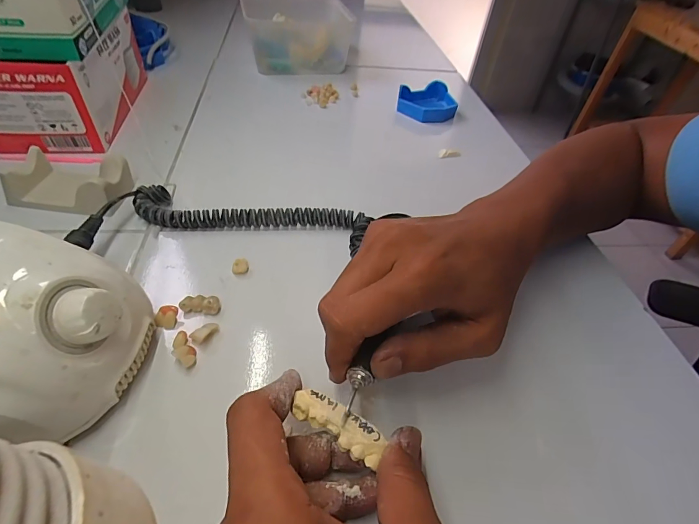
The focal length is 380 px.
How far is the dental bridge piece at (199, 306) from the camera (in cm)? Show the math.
Endpoints: (179, 303), (221, 306)
True span ≈ 3.0 cm
Apparent span = sqrt((221 - 179)^2 + (306 - 303)^2) = 42 px
Depth = focal length * true span / apparent span = 380 * 3.0 / 42 = 27.1 cm
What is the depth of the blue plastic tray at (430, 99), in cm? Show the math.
Endpoints: (396, 104), (457, 104)
True span ≈ 8.4 cm
Apparent span = 457 - 396 = 61 px
Depth = focal length * true span / apparent span = 380 * 8.4 / 61 = 52.3 cm
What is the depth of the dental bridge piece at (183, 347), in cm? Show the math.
Endpoints: (175, 335), (192, 366)
True span ≈ 2.3 cm
Apparent span = sqrt((192 - 175)^2 + (366 - 335)^2) = 35 px
Depth = focal length * true span / apparent span = 380 * 2.3 / 35 = 25.0 cm
